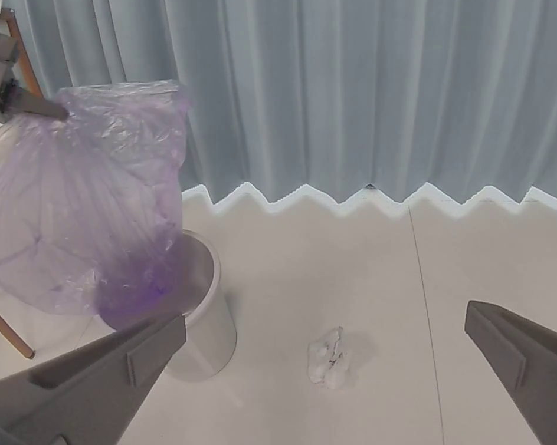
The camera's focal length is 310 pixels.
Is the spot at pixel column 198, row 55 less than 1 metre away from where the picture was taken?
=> yes
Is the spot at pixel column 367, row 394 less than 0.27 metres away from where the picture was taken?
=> no
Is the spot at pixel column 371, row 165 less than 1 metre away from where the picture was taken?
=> yes
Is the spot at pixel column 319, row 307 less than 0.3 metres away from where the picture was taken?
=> no
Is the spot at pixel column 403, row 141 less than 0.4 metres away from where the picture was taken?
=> no
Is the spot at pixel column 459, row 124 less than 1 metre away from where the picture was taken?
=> yes
